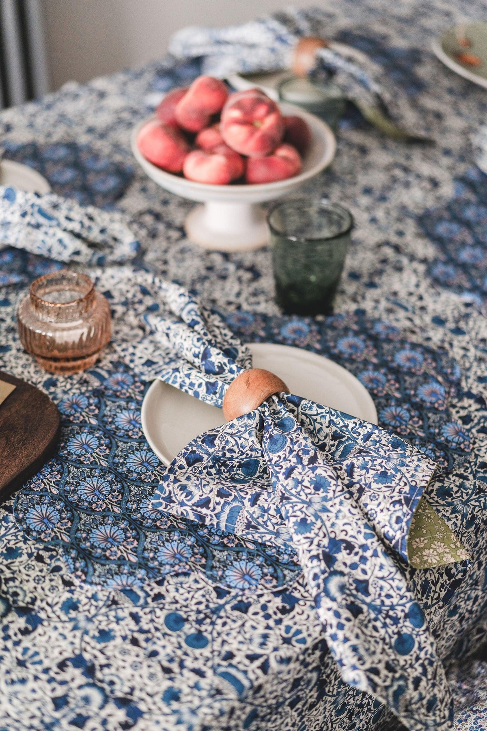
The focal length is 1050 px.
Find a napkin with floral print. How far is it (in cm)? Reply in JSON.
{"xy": [279, 55], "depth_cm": 137.5}
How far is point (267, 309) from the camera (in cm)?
105.8
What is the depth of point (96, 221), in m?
1.10
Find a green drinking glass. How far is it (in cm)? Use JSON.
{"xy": [308, 253], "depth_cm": 101.0}
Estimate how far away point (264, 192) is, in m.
1.07
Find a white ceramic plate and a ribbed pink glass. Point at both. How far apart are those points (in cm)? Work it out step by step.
White ceramic plate: pixel (282, 360), depth ≈ 97.3 cm
Ribbed pink glass: pixel (64, 321), depth ≈ 94.2 cm
Offset in the image plane ≈ 19.8 cm
Depth offset = 97.3 - 94.2 = 3.1 cm
Distance = √(offset in the image plane² + depth offset²) = √(19.8² + 3.1²) = 20.0 cm
